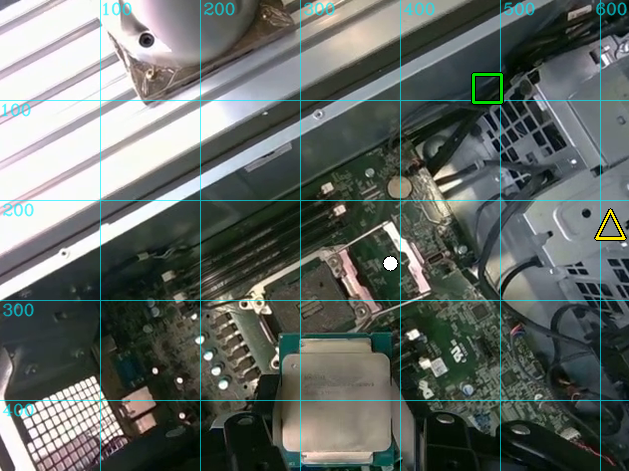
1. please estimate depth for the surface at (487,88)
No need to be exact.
I'd say 329 mm.
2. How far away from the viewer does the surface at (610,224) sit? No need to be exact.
249 mm from the camera.
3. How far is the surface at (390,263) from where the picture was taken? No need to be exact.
The camera is 331 mm from the surface at (390,263).
